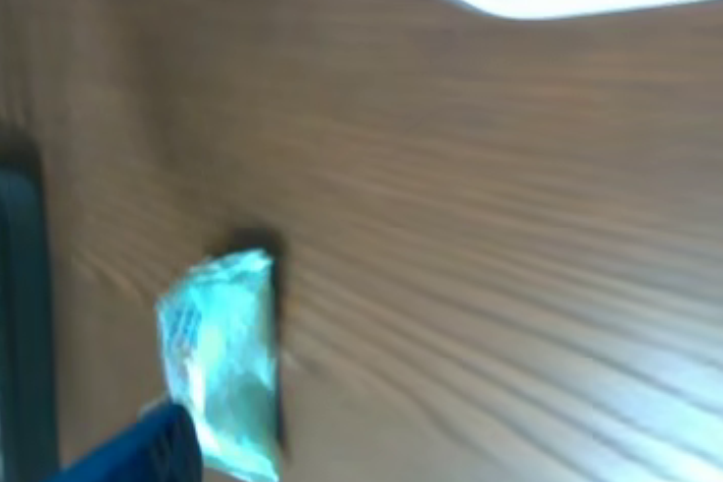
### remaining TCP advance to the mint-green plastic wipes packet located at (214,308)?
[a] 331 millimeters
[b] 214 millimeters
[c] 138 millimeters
b

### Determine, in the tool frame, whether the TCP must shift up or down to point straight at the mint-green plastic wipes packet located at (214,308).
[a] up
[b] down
b

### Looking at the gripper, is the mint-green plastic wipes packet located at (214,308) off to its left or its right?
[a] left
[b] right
a

